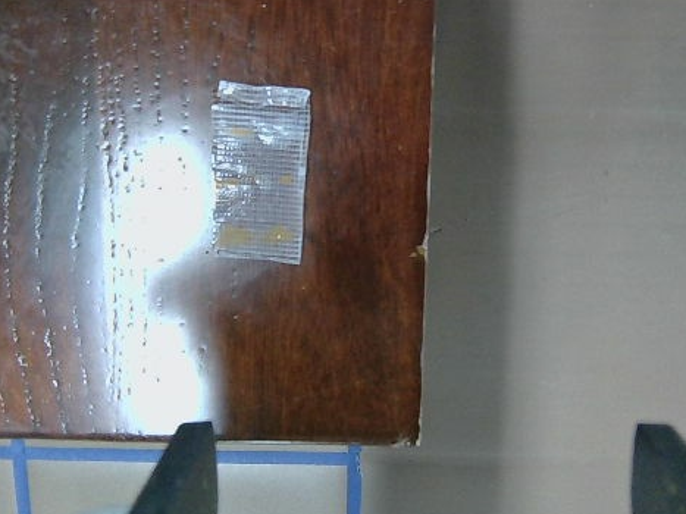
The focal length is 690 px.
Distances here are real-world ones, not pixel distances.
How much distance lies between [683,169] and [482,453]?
23.6 cm

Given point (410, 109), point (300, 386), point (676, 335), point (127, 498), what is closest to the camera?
point (410, 109)

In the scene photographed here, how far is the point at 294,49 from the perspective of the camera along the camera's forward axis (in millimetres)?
227

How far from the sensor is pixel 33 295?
25.2 cm

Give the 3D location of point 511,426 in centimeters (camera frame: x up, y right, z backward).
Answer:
(-11.9, 11.8, -48.6)

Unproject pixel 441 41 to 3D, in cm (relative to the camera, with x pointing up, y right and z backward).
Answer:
(13.4, 6.1, -41.8)

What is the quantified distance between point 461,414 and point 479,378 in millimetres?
30

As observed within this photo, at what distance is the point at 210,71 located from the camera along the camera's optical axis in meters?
0.23

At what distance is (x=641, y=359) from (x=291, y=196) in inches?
13.17

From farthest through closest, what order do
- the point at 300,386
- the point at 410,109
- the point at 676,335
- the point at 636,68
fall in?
the point at 676,335
the point at 636,68
the point at 300,386
the point at 410,109

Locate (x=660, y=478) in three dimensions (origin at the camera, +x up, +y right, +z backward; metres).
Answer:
(-0.039, 0.056, -0.122)

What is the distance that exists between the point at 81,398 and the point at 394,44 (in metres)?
0.17

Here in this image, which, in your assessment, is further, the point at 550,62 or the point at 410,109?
the point at 550,62

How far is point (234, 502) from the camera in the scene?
507 mm

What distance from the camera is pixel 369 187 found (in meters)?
0.24

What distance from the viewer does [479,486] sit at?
0.50 metres

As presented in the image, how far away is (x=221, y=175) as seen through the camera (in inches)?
9.35

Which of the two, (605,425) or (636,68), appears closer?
(636,68)

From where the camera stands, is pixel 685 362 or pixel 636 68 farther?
pixel 685 362

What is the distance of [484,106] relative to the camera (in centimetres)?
42.8

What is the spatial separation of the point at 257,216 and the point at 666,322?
0.34 metres

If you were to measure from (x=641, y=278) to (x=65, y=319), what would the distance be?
361 mm

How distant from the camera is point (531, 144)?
43.4cm
